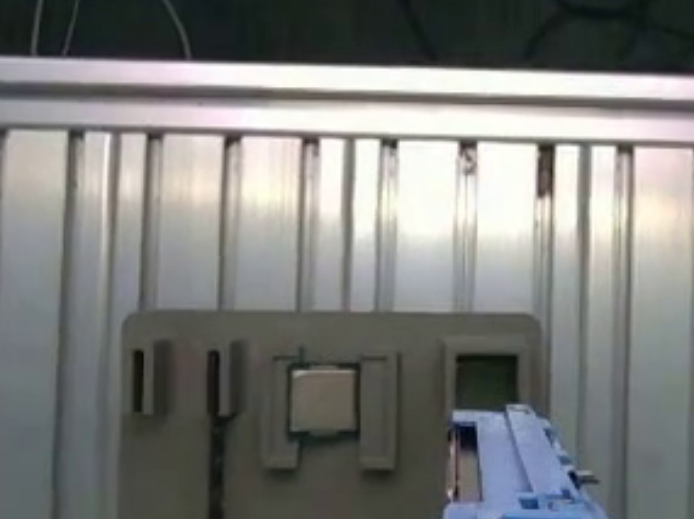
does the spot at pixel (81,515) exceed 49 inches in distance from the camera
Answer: no
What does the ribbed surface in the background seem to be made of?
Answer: It seems to be made of silvery metal, probably aluminium.
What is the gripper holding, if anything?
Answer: Can't tell; no gripper fingers are clearly visible.
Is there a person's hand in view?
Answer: No.
